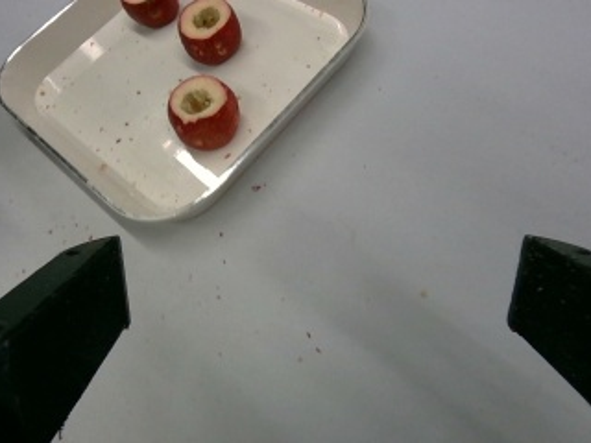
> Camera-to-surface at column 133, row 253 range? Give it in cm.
around 16.9cm
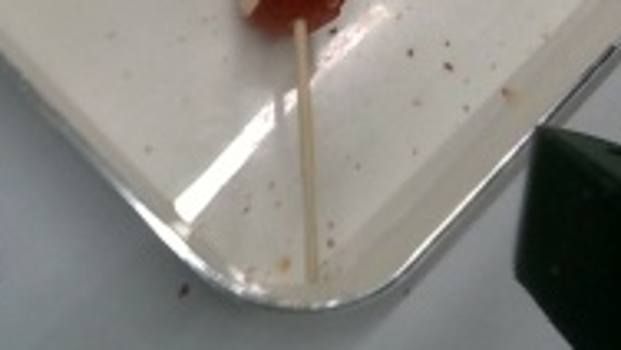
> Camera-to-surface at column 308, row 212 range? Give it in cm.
around 16.3cm
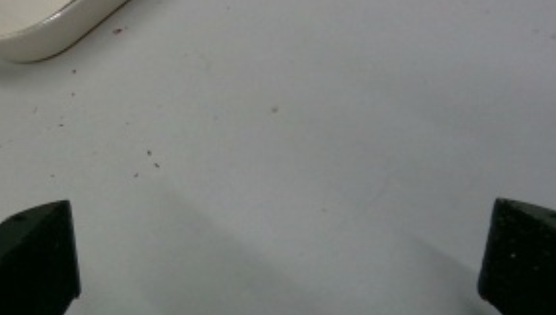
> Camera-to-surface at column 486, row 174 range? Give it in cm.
around 12.6cm
